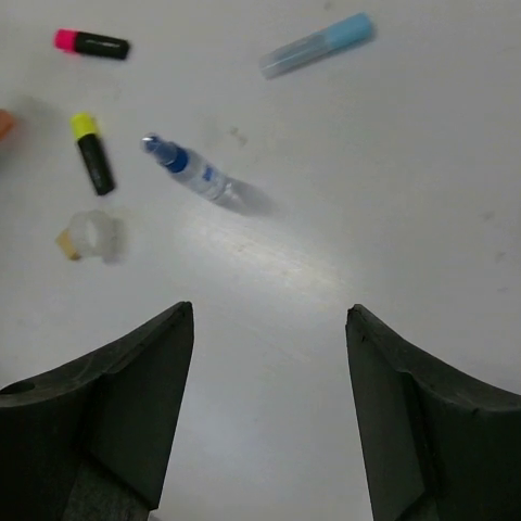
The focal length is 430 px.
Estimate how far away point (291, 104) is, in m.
0.443
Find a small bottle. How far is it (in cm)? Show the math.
Position in the image: (185, 165)
Opposite edges: (175, 179), (194, 151)
Apparent size = √((194 − 175)² + (179 − 151)²) = 34 px
Physical size ≈ 2.9 cm
Depth = focal length × physical size / apparent size = 430 × 2.9 / 34 = 36.7 cm
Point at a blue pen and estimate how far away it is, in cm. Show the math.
Position in the image: (354, 29)
Opposite edges: (261, 70), (370, 22)
Apparent size = √((370 − 261)² + (70 − 22)²) = 119 px
Physical size ≈ 12.1 cm
Depth = focal length × physical size / apparent size = 430 × 12.1 / 119 = 43.7 cm
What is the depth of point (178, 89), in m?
0.486
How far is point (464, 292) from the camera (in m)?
0.369
